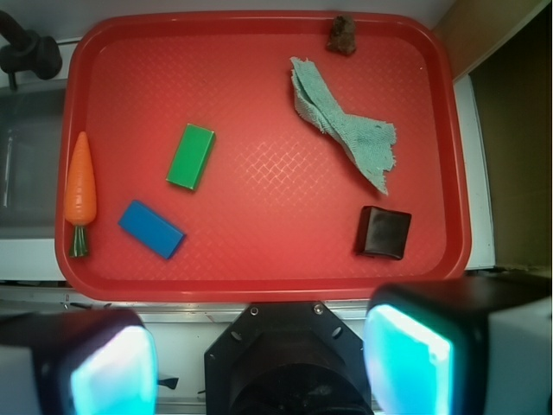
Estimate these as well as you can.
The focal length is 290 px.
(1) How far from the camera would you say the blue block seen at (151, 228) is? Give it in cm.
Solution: approx. 27.2 cm
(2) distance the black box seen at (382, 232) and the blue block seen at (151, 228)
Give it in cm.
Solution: approx. 22.0 cm
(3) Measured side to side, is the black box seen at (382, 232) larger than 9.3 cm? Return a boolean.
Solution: false
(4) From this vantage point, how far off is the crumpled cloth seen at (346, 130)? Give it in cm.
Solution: approx. 27.6 cm
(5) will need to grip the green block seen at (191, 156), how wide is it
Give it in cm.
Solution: approx. 3.0 cm
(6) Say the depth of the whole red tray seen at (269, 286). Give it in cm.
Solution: approx. 26.8 cm
